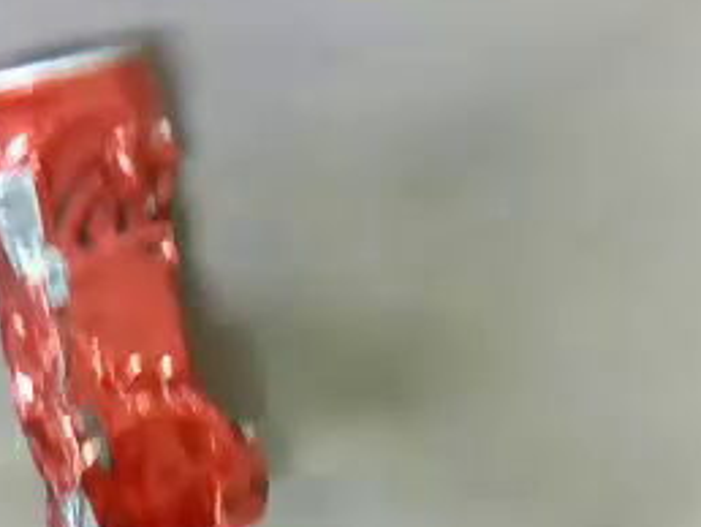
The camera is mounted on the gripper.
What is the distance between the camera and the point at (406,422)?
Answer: ~26.2 cm
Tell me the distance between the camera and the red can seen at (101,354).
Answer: ~21.1 cm
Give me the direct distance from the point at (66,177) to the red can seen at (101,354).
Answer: ~4.1 cm
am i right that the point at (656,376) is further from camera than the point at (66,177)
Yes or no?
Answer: Yes
